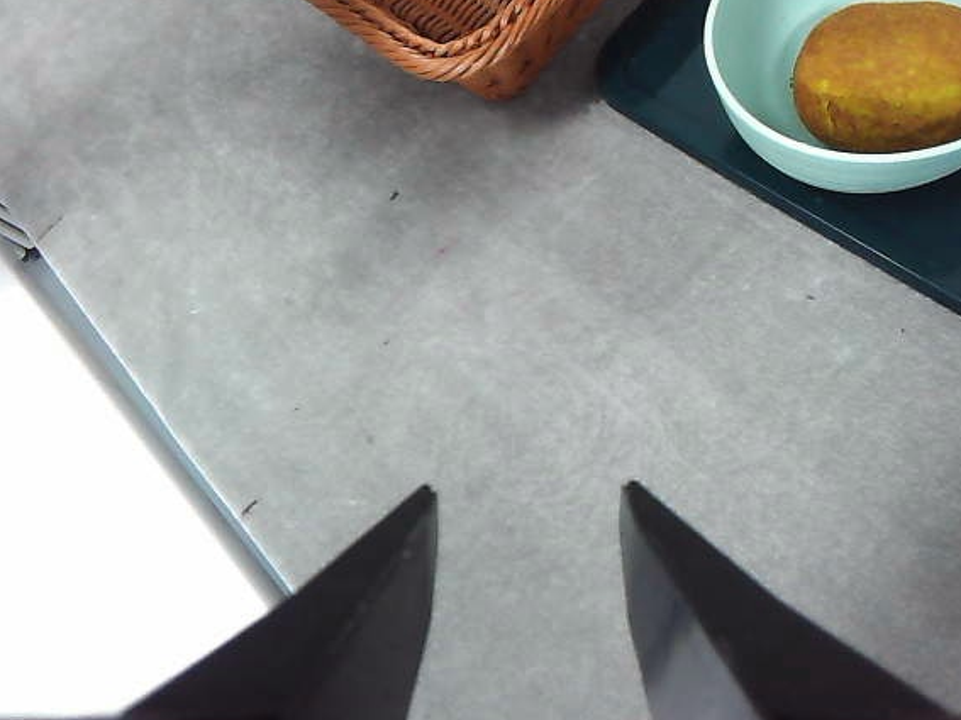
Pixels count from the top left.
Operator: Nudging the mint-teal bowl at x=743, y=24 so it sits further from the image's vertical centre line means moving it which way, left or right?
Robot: right
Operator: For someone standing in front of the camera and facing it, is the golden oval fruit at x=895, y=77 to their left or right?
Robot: left
